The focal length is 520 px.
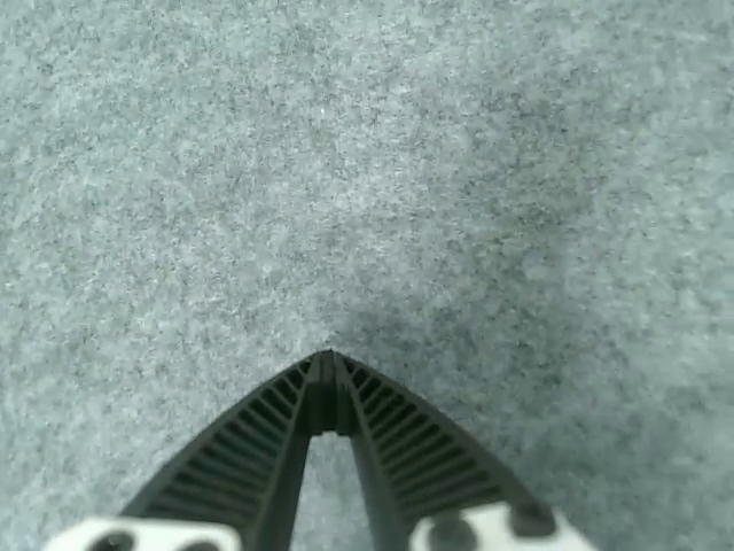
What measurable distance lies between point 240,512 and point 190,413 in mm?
88

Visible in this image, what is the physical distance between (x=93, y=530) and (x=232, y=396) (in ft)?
0.29

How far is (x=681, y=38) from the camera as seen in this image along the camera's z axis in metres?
0.17

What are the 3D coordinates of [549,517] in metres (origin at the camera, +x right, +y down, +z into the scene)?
(0.027, 0.035, 0.075)

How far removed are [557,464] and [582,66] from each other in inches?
4.96

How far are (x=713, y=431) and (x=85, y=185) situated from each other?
0.705 ft

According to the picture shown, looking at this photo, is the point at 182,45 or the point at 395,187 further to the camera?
the point at 182,45

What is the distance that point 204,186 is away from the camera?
0.18 m

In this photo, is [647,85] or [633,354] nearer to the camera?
[633,354]

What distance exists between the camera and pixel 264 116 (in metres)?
0.19

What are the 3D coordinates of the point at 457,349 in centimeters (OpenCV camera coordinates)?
(2.8, 2.2, 15.5)

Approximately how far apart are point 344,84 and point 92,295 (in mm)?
114

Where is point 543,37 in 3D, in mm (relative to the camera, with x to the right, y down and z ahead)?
(61, -81, 177)

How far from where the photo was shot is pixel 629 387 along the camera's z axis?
144 mm

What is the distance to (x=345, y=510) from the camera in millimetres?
146

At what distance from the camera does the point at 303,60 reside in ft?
0.62

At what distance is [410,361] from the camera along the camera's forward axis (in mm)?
156

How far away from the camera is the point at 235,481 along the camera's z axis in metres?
0.09

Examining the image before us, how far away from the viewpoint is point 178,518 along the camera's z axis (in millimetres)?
79

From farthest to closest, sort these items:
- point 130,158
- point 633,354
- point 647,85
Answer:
1. point 130,158
2. point 647,85
3. point 633,354

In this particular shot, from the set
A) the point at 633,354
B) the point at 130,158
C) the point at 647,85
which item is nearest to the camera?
the point at 633,354

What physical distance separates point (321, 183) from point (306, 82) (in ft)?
0.13

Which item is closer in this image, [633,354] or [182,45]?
[633,354]
